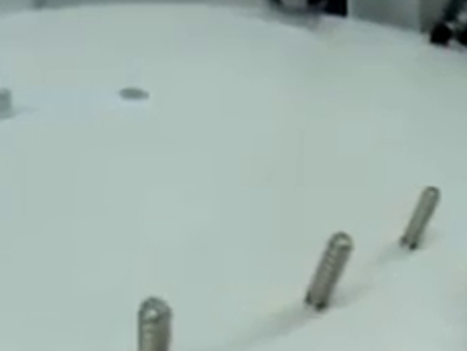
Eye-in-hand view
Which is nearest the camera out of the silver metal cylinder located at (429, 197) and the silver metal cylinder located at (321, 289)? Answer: The silver metal cylinder located at (321, 289) is the nearer one.
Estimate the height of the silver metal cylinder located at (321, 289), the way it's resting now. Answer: It stands 2.2 inches high.
